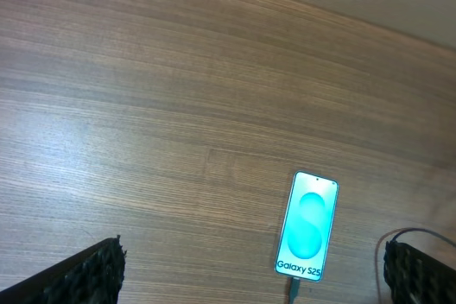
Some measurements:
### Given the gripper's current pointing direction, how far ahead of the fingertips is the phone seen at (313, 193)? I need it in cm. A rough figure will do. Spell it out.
twenty-eight centimetres

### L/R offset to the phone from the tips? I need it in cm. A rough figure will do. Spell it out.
eight centimetres right

